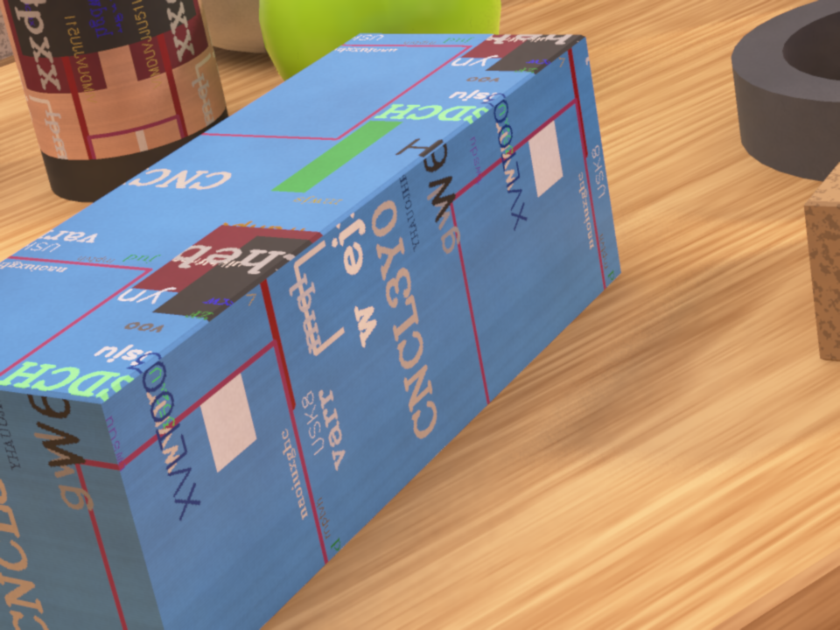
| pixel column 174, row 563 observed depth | 0.36 meters |
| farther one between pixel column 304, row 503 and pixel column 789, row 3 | pixel column 789, row 3 |
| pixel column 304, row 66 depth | 0.62 meters |
